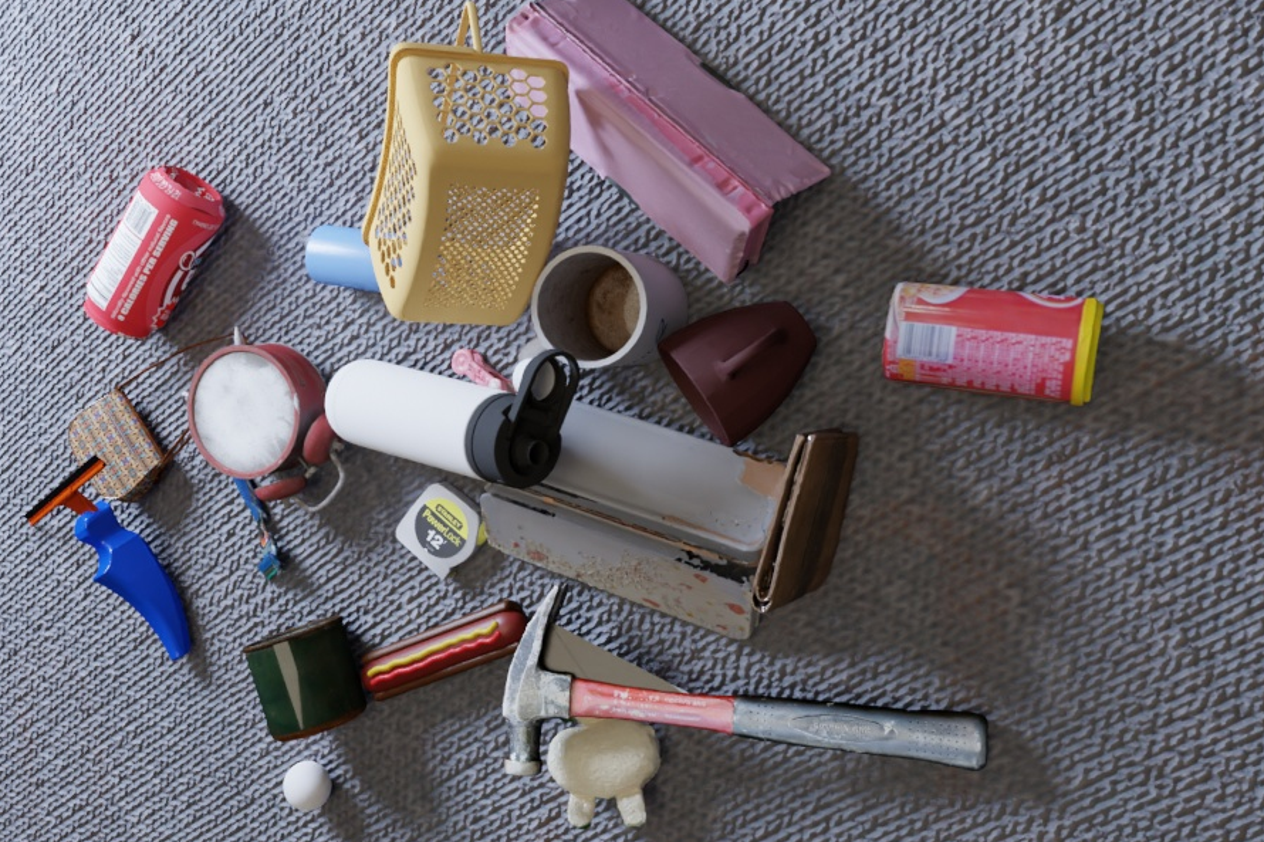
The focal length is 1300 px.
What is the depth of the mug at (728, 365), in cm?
87.9
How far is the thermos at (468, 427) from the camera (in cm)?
95.5
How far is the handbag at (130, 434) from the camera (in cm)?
115.3
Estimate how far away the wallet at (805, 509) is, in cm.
86.8
